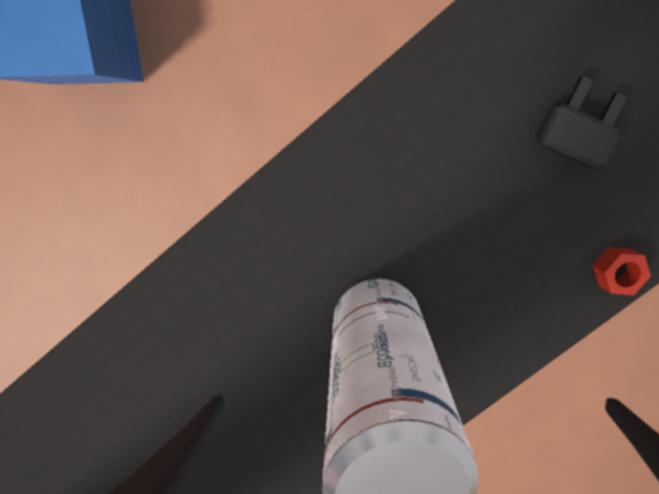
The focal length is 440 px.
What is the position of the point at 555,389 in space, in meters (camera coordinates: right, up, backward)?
(0.155, -0.097, -0.283)

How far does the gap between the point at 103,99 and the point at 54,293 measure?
0.117 meters

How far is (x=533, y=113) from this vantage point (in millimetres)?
231

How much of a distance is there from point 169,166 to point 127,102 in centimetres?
3.8

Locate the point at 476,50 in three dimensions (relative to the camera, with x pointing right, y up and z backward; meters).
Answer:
(0.080, 0.106, -0.223)

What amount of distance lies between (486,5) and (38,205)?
0.870 ft

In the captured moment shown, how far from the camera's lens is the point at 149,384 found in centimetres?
29.2

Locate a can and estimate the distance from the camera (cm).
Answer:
(392,418), 14.2 cm

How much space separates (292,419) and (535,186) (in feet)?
0.704

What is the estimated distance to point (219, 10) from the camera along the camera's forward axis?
226 millimetres

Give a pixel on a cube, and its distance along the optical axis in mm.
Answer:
[46,17], 189 mm

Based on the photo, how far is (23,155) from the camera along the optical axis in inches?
9.95

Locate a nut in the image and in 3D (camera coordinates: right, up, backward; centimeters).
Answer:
(631, 273), at (18.9, -1.7, -25.0)

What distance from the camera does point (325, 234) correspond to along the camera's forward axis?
0.258 metres

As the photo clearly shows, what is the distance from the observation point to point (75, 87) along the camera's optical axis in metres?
0.241

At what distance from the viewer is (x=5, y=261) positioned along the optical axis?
271 millimetres

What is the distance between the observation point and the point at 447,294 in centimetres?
26.6
